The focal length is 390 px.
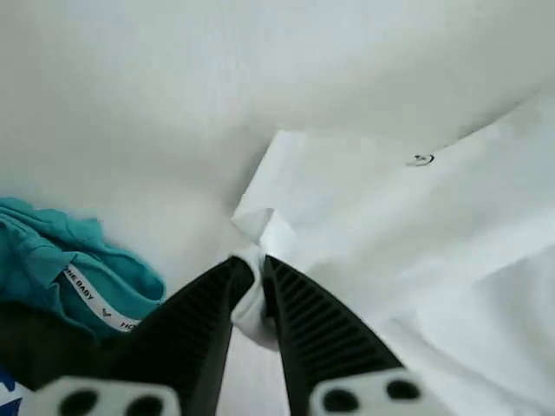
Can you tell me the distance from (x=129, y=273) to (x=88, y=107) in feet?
0.296

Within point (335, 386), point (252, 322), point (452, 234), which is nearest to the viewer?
point (335, 386)

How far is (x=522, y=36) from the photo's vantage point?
178 millimetres

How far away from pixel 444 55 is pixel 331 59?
5.2cm

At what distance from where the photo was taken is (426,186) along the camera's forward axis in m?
0.195

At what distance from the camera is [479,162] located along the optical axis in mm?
192

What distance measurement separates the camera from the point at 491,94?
19.0cm

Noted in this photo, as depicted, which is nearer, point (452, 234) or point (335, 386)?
point (335, 386)

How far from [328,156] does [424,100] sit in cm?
5.4

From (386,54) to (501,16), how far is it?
5.2 cm

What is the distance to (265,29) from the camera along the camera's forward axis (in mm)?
188

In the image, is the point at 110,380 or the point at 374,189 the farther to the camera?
the point at 374,189

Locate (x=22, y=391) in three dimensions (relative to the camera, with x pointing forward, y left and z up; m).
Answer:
(0.197, 0.123, -0.094)

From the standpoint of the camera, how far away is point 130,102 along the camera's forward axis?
0.201 meters

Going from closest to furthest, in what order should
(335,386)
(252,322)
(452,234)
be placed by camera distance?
(335,386)
(252,322)
(452,234)

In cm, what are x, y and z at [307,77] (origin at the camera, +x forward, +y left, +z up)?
(19.4, -1.9, 6.2)

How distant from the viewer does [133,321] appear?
21.0 centimetres

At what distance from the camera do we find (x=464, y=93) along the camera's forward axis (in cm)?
19.2

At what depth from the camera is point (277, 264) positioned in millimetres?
129

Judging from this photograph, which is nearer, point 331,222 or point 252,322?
point 252,322

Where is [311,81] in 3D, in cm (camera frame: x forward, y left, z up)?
(19.4, -2.1, 6.0)

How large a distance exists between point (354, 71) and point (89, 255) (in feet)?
0.537

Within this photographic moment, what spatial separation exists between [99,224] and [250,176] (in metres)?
0.087
